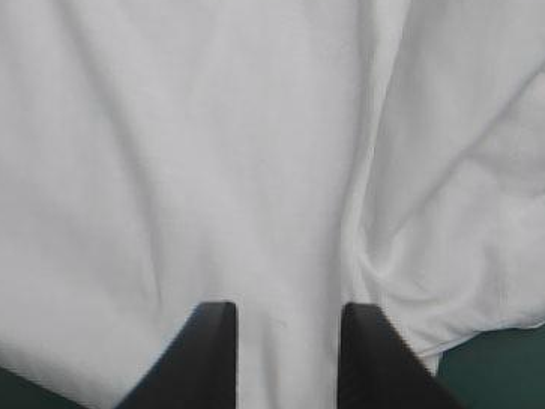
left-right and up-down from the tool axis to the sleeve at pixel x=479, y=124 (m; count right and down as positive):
(0.08, 0.02)
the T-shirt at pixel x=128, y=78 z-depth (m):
0.34
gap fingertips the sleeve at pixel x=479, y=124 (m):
0.21
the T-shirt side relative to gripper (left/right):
left
